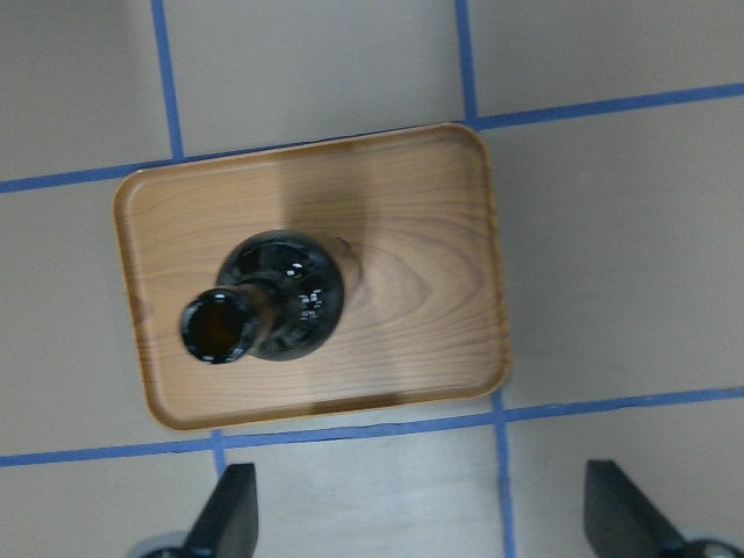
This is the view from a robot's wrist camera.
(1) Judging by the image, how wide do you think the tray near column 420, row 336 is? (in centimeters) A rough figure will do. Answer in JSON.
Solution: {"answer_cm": 31}
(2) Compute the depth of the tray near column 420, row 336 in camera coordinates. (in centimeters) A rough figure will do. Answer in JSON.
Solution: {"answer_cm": 45}
